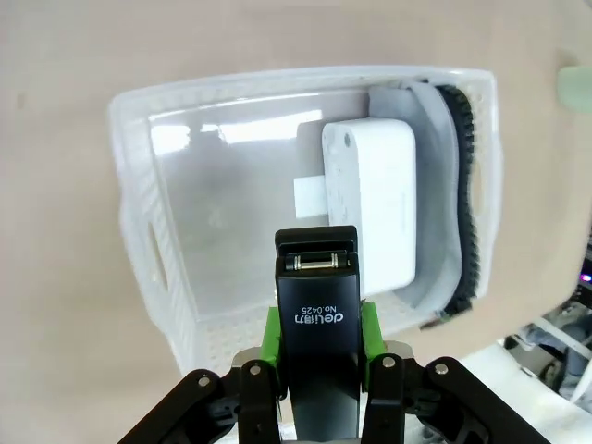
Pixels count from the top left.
| the stapler at (317, 305) vs the basket at (139, 240) nearer | the stapler |
| camera-to-point (101, 299) distance | 0.261 meters |
| range to the block at (371, 203) | 0.227 meters |
| deeper object, point (369, 248) vs point (567, 342) | point (567, 342) |
| Euclidean the block at (371, 203)–the basket at (139, 240) | 0.155 meters |
| farther target (point (582, 131), the pouch at (436, 112)) | point (582, 131) |
| point (276, 205) camera distance | 0.285 meters |
